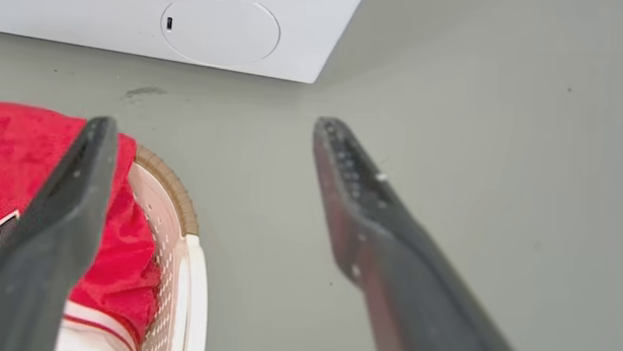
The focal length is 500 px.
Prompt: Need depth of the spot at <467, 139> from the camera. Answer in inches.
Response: I'd estimate 23.6 inches.

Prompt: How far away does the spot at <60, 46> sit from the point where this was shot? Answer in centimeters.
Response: I'd estimate 50.5 centimeters.

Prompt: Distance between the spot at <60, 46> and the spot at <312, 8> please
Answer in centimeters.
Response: It comes to 28.6 centimeters.

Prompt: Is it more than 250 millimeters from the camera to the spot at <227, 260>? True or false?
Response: True

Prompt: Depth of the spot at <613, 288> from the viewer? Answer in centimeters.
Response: Looks like 56.0 centimeters.

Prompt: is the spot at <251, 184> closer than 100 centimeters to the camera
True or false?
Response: True

